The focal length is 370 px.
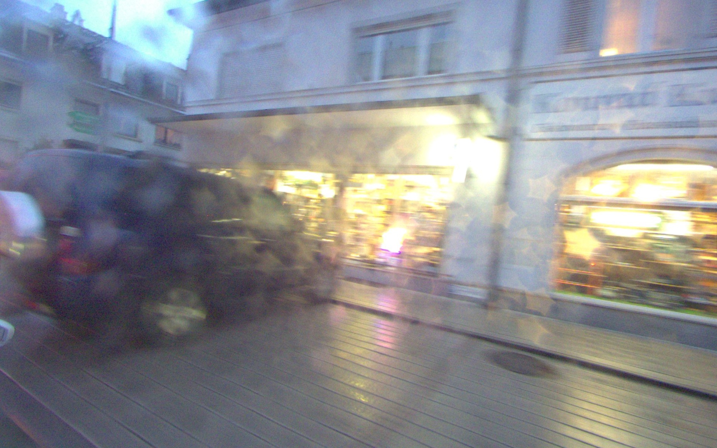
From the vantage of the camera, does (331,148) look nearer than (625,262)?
No

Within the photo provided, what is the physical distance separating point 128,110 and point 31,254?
857 inches

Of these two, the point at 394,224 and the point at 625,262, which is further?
the point at 394,224

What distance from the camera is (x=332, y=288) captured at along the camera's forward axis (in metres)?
6.43

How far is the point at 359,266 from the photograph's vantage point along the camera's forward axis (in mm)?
8780

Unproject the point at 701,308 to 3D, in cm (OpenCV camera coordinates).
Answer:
(586, 123, 631)

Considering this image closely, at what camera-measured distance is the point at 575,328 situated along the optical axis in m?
6.45

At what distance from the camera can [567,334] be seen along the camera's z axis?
20.1 feet

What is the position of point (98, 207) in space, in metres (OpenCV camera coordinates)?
(-2.17, -0.21, 3.06)

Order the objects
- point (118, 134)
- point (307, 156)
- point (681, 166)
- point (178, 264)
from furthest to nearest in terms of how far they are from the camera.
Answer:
point (118, 134) → point (307, 156) → point (681, 166) → point (178, 264)

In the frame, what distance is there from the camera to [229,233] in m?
4.18

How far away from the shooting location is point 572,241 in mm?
7370

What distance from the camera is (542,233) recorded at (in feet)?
22.8

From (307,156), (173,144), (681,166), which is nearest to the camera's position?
(681,166)

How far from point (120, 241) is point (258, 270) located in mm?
1765

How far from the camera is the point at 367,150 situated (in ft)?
28.9

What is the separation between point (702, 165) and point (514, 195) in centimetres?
286

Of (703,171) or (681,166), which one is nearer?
(681,166)

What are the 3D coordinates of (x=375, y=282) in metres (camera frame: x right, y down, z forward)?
(0.35, 1.09, 8.50)

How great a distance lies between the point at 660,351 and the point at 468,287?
309 cm

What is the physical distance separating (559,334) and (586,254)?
1774mm

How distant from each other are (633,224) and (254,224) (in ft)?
22.5

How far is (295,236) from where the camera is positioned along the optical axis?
5468 mm
